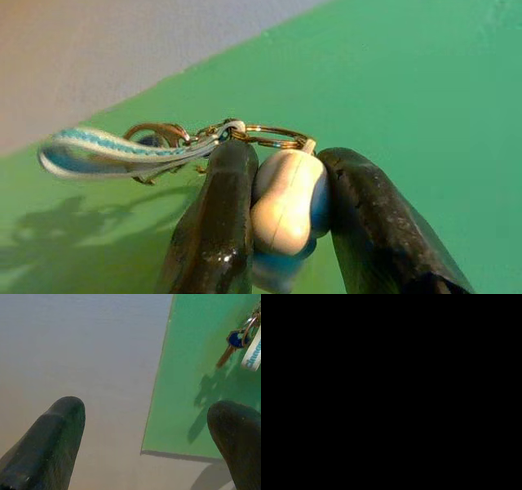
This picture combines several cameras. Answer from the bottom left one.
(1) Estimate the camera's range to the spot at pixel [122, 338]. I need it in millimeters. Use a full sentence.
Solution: The z-distance from the camera to the spot at pixel [122, 338] is 267 mm.
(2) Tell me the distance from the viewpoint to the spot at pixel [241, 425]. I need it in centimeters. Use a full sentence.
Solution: Seen from the camera, the spot at pixel [241, 425] lies at a depth of 7.9 cm.
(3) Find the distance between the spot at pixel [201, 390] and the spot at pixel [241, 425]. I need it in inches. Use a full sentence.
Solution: The straight-line distance between the spot at pixel [201, 390] and the spot at pixel [241, 425] is 9.5 in.
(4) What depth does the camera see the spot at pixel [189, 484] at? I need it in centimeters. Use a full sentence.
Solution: From the lens, the spot at pixel [189, 484] is about 57.8 cm away.
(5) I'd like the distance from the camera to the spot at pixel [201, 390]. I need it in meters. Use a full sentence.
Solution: The spot at pixel [201, 390] has a depth from the camera of 0.313 m.
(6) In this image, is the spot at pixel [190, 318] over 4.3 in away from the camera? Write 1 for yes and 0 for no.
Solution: 1
